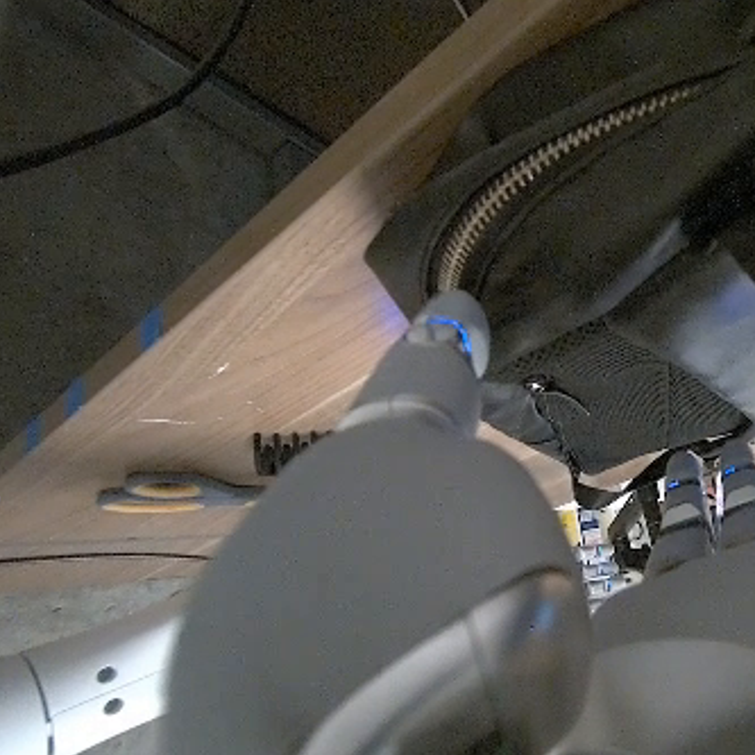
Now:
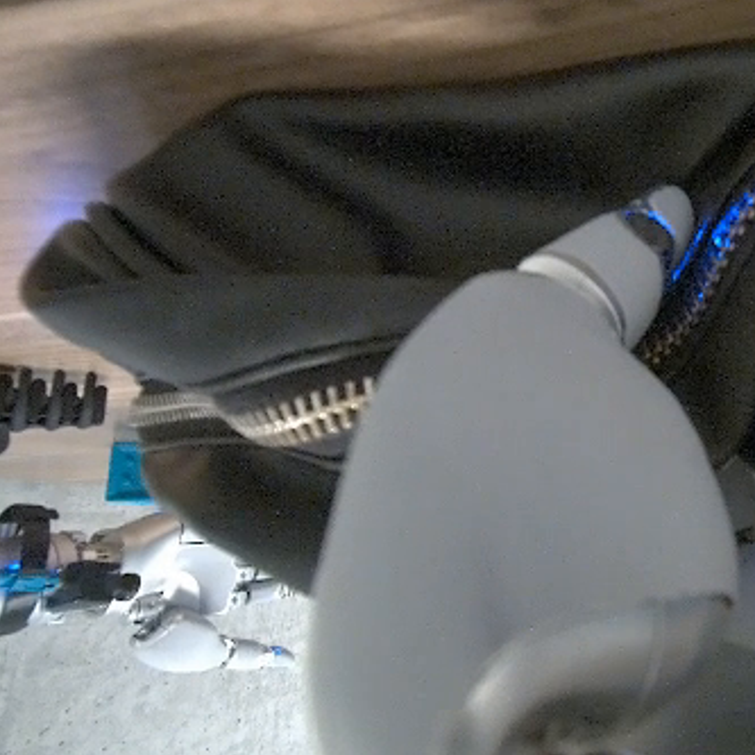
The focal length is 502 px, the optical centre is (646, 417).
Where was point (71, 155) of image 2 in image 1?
[363, 206]
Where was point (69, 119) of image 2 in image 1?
[362, 179]
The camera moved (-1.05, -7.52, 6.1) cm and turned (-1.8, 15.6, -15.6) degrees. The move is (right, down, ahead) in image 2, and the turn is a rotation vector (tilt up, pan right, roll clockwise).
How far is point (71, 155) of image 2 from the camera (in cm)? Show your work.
Same point in image 1: (363, 206)
Lens distortion: small, but non-square pixels can throw off triangulation
Estimated depth ~ 13.0 cm
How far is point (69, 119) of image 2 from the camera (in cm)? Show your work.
Same point in image 1: (362, 179)
Lens distortion: small, but non-square pixels can throw off triangulation
Estimated depth ~ 12.0 cm
